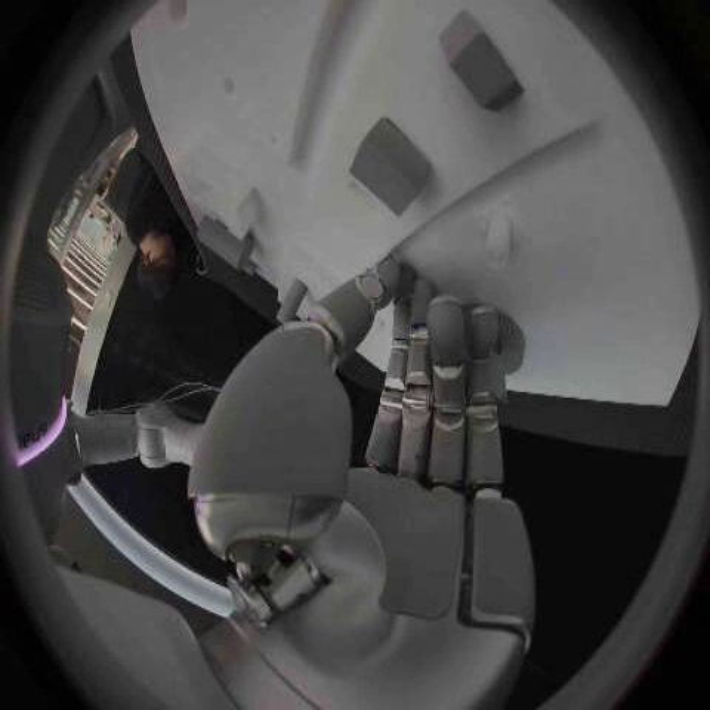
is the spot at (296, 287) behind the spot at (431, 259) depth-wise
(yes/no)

Yes

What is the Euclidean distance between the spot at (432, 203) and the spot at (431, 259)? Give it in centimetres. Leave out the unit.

3.7

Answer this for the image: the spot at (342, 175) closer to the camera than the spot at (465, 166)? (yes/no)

No

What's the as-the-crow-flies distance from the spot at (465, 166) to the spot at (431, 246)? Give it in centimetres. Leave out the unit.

4.6

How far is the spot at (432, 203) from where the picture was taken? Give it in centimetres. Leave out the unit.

6.7

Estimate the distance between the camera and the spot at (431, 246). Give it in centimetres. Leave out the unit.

9.4

